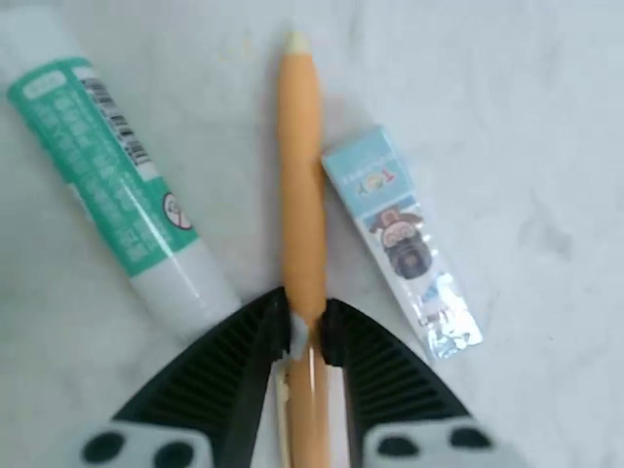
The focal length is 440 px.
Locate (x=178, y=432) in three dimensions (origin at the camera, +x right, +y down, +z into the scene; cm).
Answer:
(-2.4, 3.4, 7.5)

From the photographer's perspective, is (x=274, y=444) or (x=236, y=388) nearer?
(x=236, y=388)

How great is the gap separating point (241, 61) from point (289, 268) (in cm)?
5.7

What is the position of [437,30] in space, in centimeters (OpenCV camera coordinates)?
(3.0, -5.2, 11.2)

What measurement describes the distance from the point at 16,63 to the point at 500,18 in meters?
0.118

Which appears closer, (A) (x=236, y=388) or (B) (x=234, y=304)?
(A) (x=236, y=388)

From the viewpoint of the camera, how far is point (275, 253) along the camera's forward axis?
0.129 meters

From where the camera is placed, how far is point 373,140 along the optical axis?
0.358ft

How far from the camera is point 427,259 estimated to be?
0.376ft

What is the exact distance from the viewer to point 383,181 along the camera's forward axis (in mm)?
111

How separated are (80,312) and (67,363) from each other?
17 millimetres

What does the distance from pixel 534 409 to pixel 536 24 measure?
0.367 ft

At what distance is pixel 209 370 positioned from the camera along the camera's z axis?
95mm

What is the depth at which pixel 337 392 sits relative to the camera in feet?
0.453

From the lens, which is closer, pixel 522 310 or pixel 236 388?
pixel 236 388

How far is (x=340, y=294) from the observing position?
0.439 feet

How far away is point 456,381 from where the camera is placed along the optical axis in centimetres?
13.7
